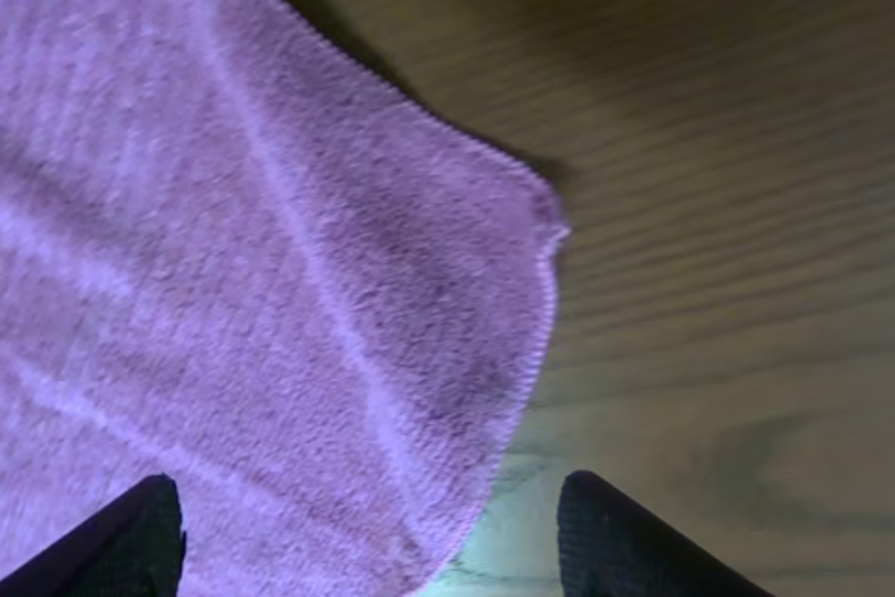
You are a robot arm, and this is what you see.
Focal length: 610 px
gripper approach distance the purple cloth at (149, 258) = 11.3 centimetres
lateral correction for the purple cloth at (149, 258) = Left
